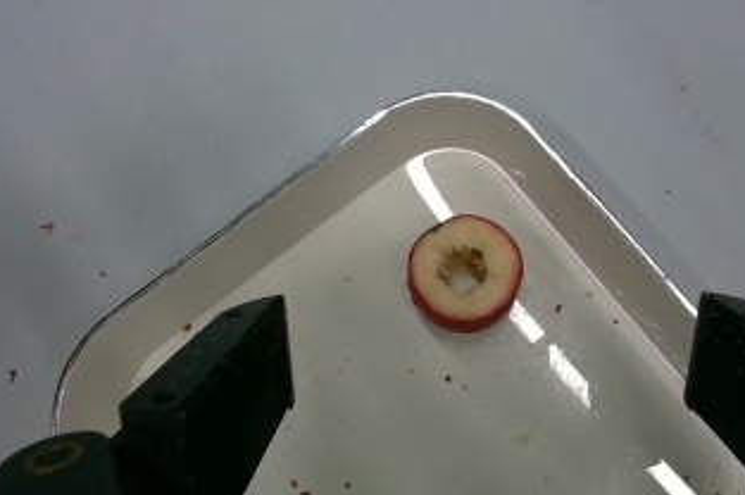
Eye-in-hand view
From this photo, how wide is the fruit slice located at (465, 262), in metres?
For the fruit slice located at (465, 262), the width is 0.029 metres.

